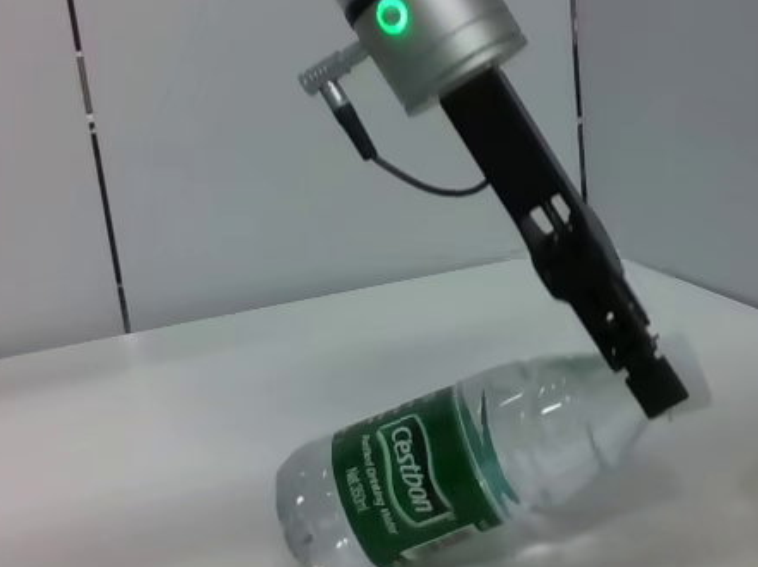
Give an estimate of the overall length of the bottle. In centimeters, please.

14.9

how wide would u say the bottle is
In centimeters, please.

5.6

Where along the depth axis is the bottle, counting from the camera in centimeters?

39.9

